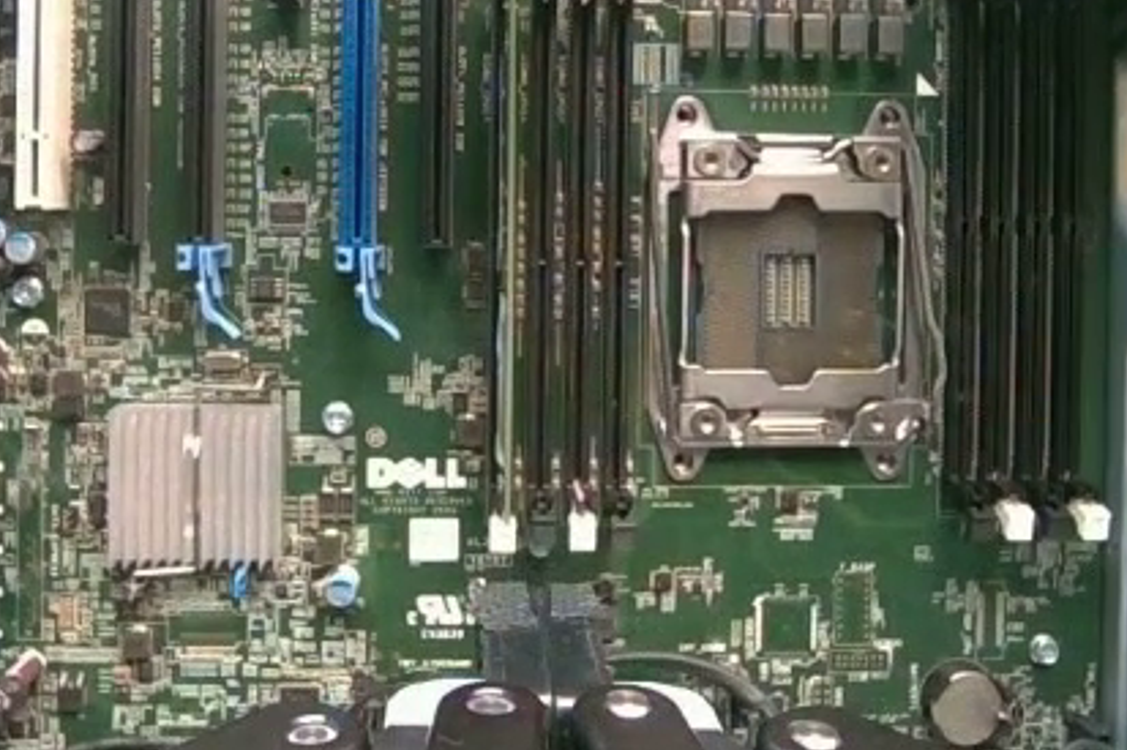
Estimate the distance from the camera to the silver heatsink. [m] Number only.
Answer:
0.283
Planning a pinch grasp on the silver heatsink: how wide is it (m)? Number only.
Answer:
0.045
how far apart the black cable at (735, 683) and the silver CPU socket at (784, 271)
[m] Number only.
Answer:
0.112
